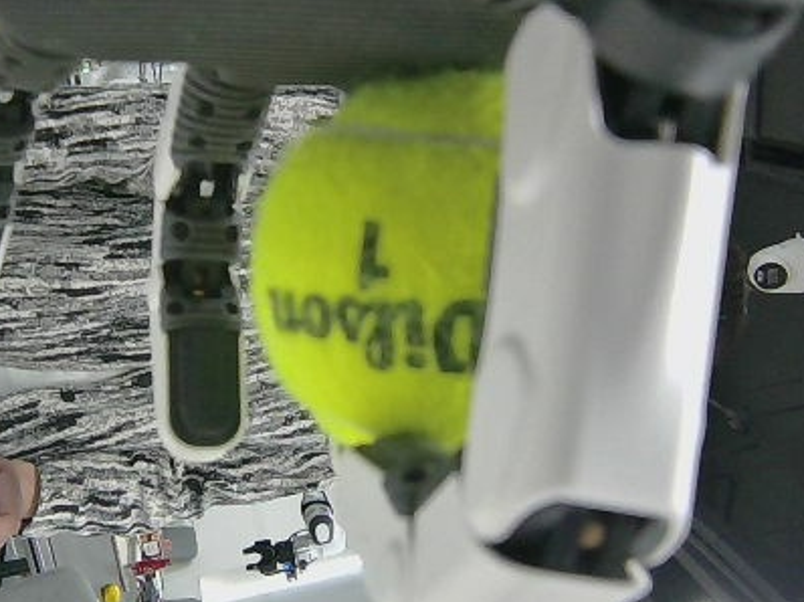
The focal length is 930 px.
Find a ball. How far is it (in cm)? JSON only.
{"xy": [374, 219], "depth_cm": 10.3}
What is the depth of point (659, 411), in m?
0.072
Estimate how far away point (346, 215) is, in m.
0.105
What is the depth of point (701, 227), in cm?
7.2
